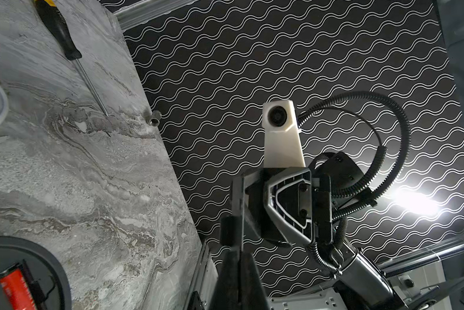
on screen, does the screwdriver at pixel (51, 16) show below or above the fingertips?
above

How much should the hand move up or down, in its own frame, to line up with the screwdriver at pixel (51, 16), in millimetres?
128 mm up

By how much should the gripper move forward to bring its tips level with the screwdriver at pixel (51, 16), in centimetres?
~29.9 cm

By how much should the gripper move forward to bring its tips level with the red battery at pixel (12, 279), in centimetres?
~2.6 cm

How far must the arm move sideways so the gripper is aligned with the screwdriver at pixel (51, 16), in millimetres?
296 mm to the left

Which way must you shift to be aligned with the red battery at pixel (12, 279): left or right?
left

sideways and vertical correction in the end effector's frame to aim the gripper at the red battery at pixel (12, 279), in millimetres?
166 mm to the left; 54 mm down

